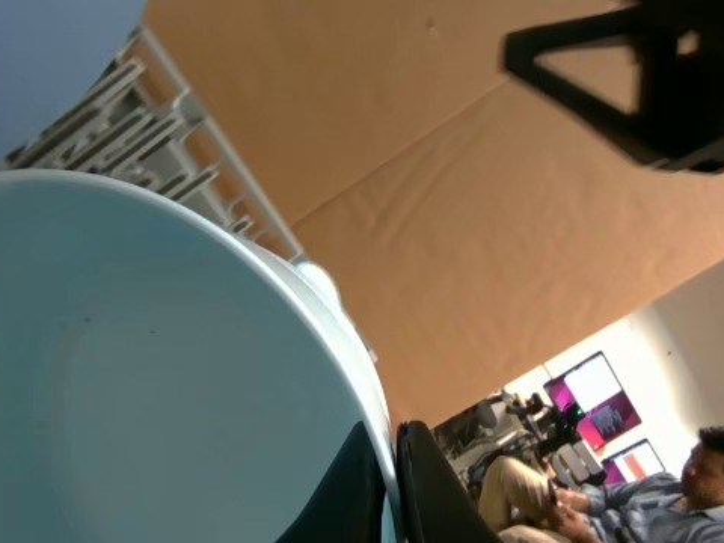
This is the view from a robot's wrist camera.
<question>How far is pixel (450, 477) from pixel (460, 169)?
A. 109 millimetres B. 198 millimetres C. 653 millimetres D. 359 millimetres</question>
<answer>C</answer>
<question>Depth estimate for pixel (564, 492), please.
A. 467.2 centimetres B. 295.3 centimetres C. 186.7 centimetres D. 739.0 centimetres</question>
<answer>C</answer>
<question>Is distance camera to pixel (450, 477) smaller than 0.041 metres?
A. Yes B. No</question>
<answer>B</answer>
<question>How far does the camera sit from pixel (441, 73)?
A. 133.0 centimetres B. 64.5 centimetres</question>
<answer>B</answer>
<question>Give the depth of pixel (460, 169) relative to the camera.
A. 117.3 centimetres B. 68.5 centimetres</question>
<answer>B</answer>
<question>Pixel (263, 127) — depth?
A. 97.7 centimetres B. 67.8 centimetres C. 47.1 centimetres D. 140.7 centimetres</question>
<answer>B</answer>
